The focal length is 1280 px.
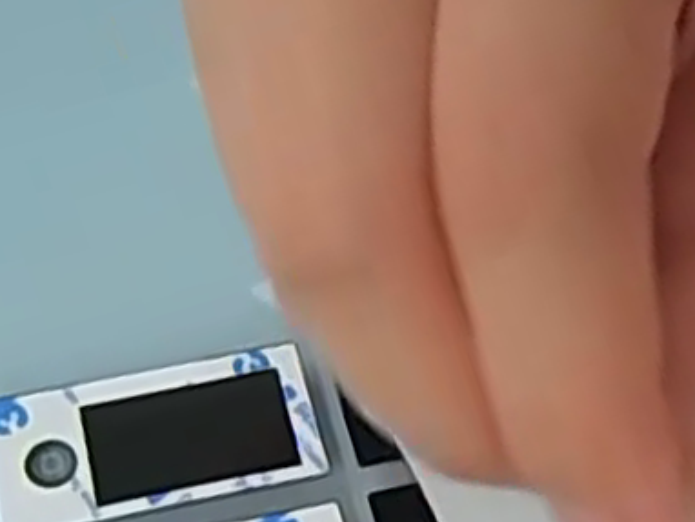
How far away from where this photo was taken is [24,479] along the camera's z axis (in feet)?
0.729

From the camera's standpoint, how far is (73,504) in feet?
0.724

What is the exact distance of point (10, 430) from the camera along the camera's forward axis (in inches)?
8.93

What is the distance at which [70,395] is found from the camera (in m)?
0.231

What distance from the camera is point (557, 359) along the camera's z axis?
11.6cm

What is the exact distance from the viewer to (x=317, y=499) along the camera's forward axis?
0.224 metres

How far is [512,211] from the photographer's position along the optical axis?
111 millimetres

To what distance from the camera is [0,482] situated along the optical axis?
22.2cm

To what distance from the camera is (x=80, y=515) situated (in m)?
0.220
